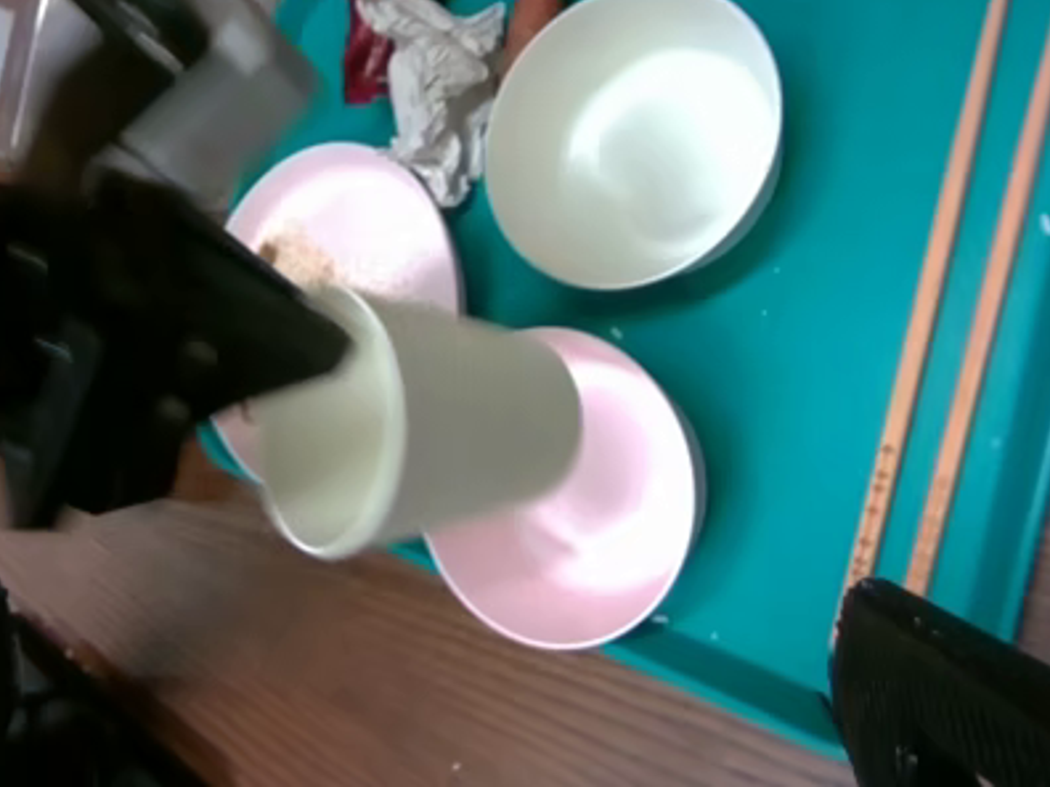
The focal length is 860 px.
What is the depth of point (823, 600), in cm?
30.4
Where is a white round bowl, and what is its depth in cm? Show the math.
Pixel: (637, 107)
Edges: (489, 133), (778, 133)
Size in the image = 778 − 489 = 289 px
True size ≈ 11.3 cm
Distance from the camera = focal length × true size ÷ size in the image = 860 × 11.3 ÷ 289 = 33.6 cm
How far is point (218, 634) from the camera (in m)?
0.500
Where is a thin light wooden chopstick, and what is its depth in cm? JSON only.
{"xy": [1016, 205], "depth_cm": 28.1}
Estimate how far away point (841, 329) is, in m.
0.311
